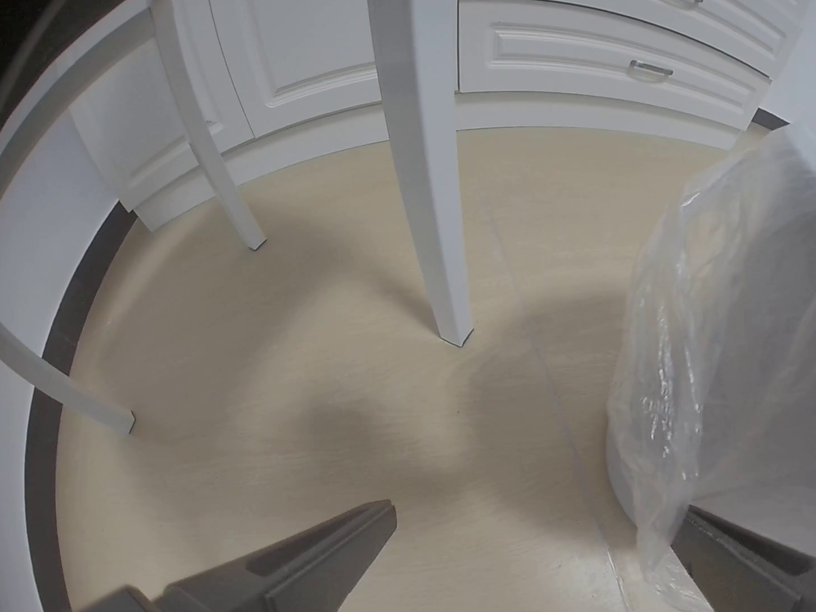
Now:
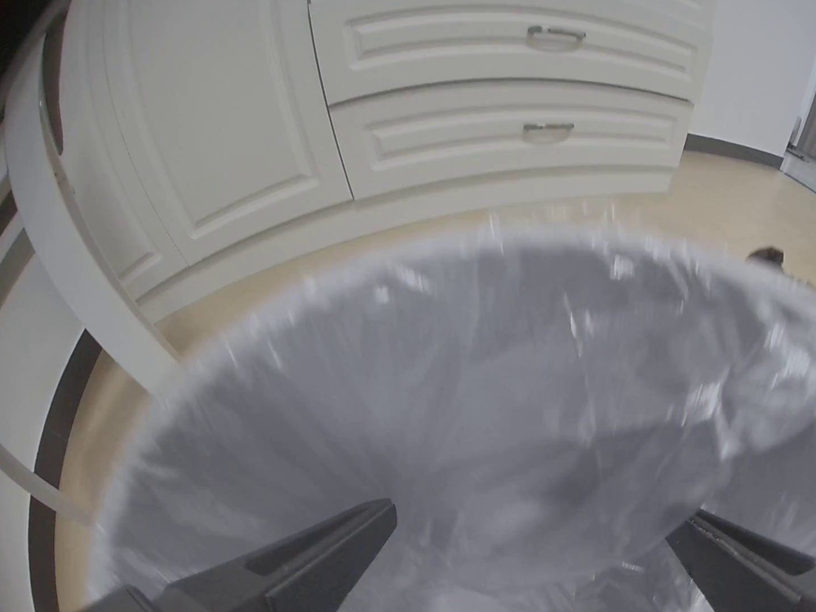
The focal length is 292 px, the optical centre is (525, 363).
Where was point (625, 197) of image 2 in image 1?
[697, 147]
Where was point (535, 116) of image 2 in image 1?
[643, 56]
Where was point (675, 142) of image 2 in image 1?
[748, 109]
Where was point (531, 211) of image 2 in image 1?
[619, 139]
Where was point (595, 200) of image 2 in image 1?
[672, 144]
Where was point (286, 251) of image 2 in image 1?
[371, 133]
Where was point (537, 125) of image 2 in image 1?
[642, 64]
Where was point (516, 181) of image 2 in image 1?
[610, 109]
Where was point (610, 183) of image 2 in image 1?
[686, 131]
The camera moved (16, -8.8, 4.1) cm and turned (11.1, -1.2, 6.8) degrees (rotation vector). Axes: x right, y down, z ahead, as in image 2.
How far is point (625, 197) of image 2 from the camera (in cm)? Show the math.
In image 1: (697, 147)
Lens distortion: too large to triangulate
Depth ~ 67.1 cm
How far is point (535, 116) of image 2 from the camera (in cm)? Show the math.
In image 1: (643, 56)
Lens distortion: too large to triangulate
Depth ~ 46.4 cm
